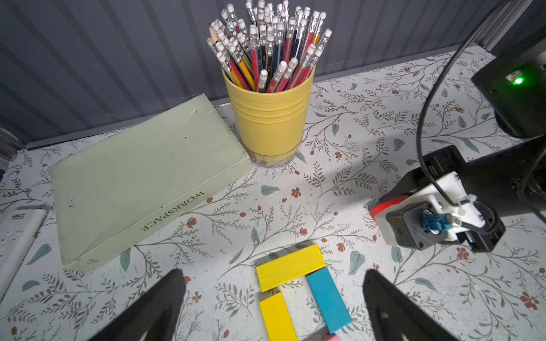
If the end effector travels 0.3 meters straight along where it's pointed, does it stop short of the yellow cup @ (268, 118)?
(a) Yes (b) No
(b) No
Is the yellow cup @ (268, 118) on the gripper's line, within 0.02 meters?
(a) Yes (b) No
(b) No
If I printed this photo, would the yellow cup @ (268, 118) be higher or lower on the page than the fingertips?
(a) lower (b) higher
(b) higher
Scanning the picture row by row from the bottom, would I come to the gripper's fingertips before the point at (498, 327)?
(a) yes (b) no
(b) no
